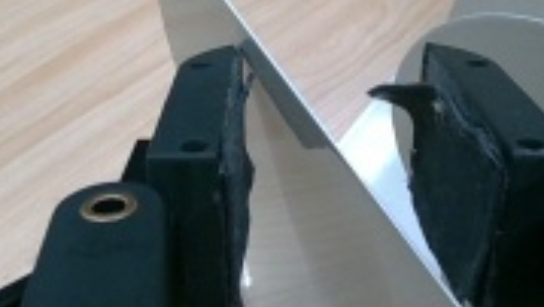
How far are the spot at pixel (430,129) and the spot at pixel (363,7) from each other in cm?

26.2 centimeters.

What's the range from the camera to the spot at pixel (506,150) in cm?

7.9 centimeters.

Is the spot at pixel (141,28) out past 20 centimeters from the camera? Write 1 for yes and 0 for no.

1

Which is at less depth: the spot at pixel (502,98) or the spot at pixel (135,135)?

The spot at pixel (502,98).

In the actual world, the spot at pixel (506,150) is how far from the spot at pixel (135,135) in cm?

24.9 centimeters.

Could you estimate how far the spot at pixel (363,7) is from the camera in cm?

35.6 centimeters.

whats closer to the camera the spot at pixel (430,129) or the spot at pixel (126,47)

The spot at pixel (430,129).

